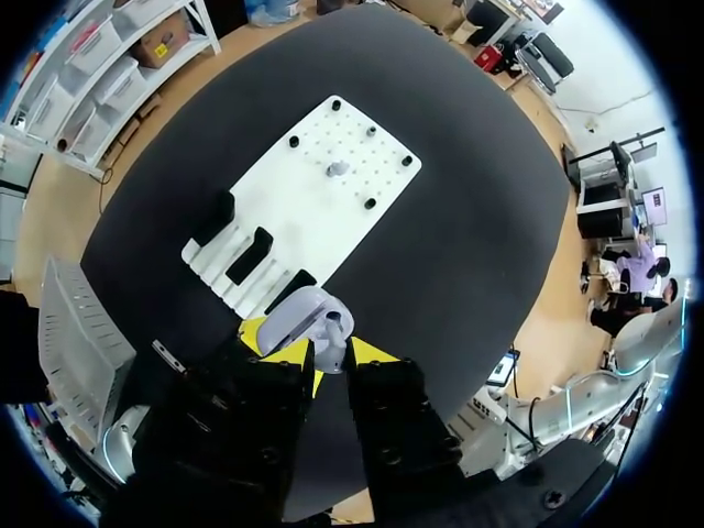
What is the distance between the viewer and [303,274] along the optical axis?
0.223 m

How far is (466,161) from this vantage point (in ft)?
0.976

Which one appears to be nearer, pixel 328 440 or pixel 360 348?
pixel 360 348

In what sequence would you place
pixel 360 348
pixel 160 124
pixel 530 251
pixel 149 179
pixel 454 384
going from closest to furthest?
pixel 360 348 < pixel 149 179 < pixel 454 384 < pixel 530 251 < pixel 160 124

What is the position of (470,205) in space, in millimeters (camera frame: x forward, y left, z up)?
(296, -192, 76)

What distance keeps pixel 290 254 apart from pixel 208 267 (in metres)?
0.102

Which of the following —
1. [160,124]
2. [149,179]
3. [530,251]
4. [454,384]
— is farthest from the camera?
[160,124]

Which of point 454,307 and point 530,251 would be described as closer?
point 454,307

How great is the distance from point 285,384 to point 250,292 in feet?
0.649

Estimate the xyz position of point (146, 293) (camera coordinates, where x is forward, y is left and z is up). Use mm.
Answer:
(239, 266, -50)

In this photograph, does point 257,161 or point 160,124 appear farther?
point 160,124

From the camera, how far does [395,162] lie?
0.276 m

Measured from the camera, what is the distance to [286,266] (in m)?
0.258

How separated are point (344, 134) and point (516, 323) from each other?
410 millimetres

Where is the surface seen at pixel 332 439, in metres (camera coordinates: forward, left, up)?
(0.265, 0.009, -0.268)

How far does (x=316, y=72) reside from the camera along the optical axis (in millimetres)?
272

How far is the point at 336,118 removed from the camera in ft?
0.878

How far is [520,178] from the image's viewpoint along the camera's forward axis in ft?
1.032

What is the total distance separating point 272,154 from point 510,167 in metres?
0.397

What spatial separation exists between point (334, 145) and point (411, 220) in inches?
5.32

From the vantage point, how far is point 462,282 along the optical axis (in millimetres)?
292

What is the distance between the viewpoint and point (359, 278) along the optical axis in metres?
0.273

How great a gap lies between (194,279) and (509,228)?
47.1 centimetres
